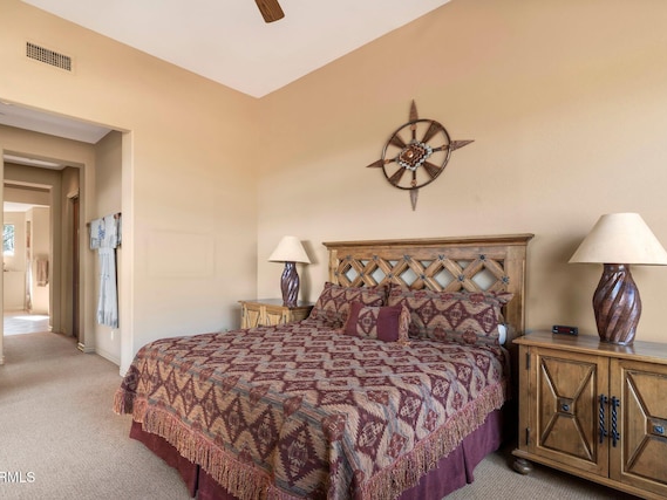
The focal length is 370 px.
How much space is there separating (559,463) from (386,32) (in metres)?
3.69

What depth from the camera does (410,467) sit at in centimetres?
155

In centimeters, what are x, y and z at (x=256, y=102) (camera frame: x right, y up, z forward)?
(-105, 200, 493)

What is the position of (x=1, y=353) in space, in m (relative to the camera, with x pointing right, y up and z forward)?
(-4.13, -1.28, 4.46)

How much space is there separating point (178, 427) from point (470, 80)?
322 centimetres

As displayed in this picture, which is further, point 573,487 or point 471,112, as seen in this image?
point 471,112

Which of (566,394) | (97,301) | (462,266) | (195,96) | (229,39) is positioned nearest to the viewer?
(566,394)

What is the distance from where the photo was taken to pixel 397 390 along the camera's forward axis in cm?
163

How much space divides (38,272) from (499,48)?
1090cm

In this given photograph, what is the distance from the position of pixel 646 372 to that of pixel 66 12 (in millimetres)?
4954

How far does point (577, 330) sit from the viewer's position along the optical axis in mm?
2355

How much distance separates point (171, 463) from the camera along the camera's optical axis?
83.4 inches

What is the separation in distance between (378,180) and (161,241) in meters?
2.41

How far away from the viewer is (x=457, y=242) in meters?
2.95

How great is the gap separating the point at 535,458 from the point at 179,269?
3.63 meters

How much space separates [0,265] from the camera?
14.8 feet

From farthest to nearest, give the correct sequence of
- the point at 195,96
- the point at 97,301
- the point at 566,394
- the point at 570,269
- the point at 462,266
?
the point at 97,301, the point at 195,96, the point at 462,266, the point at 570,269, the point at 566,394

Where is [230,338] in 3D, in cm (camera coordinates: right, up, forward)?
(-74, -63, 259)

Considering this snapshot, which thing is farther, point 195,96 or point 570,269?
point 195,96

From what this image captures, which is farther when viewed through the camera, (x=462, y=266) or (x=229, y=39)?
(x=229, y=39)

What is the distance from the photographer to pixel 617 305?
2.10 m

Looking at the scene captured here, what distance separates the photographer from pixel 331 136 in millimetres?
4043

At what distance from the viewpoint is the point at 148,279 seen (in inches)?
151
